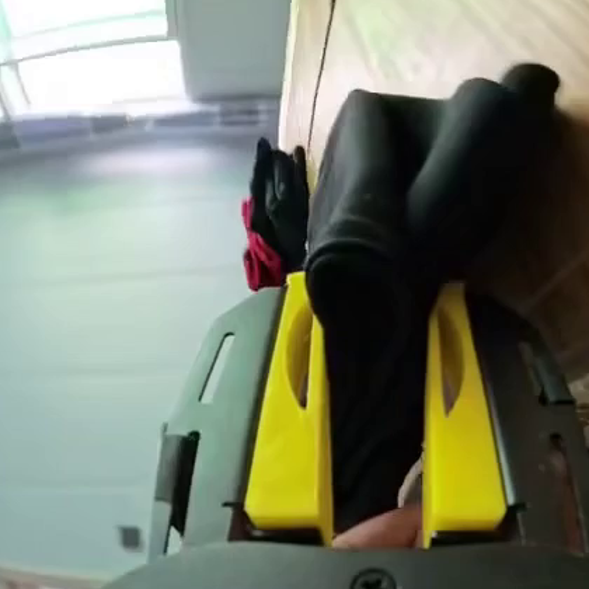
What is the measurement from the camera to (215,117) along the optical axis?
9.062 ft

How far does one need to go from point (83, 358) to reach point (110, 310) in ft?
1.092

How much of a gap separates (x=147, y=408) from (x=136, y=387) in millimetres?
140

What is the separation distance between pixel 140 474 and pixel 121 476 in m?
0.117

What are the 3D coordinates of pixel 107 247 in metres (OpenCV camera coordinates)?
(-1.283, -0.310, 2.545)

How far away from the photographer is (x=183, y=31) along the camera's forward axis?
2.252 metres

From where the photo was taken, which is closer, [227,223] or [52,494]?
[52,494]

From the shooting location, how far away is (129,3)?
85.87 inches

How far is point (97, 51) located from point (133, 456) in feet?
8.863

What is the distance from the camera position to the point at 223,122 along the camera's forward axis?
9.187ft

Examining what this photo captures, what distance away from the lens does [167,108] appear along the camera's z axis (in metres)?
2.747

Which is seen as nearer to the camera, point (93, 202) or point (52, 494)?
point (52, 494)

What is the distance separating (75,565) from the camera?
1684 mm

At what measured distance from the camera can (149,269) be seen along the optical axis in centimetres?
247.6

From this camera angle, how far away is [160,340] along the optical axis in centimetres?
227.1

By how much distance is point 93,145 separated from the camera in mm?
2924

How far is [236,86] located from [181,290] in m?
1.484

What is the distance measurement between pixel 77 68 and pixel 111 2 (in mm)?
586

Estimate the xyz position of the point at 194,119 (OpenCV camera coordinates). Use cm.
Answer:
(-79.5, -129.1, 277.9)

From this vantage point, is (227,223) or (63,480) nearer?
(63,480)

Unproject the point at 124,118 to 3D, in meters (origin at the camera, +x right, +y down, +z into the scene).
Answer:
(-1.356, -1.315, 2.747)
